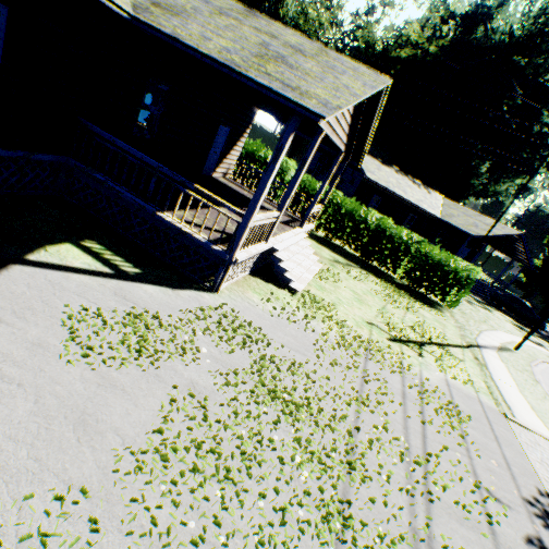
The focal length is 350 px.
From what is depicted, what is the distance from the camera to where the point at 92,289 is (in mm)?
6409

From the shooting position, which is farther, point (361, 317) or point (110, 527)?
point (361, 317)

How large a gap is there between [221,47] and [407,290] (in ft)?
53.2

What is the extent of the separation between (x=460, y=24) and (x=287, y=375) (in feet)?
190

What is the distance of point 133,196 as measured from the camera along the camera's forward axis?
861 cm

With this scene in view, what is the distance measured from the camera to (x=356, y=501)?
4.88 m

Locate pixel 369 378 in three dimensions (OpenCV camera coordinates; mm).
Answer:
(2342, 2576, 8428)

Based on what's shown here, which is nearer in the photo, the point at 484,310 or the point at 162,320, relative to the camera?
the point at 162,320

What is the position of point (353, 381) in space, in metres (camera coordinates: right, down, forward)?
(1.81, 2.48, 7.85)

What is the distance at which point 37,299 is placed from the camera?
18.1 feet

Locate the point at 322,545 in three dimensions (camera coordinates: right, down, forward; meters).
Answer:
(0.58, 3.26, 3.99)

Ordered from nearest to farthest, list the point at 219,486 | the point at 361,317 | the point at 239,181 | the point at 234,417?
the point at 219,486
the point at 234,417
the point at 361,317
the point at 239,181

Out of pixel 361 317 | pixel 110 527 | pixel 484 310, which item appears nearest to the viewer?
pixel 110 527

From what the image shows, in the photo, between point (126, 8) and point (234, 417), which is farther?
point (126, 8)

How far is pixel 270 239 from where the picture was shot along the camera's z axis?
36.8ft

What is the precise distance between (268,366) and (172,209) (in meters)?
5.13

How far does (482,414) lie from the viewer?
9.70 meters

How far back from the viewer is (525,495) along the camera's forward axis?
711 centimetres

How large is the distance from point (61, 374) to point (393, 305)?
13792 millimetres

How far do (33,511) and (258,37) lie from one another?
408 inches

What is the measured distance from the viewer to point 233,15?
10.2 metres

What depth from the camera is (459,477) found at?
6.53m

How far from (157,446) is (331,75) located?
8842 mm
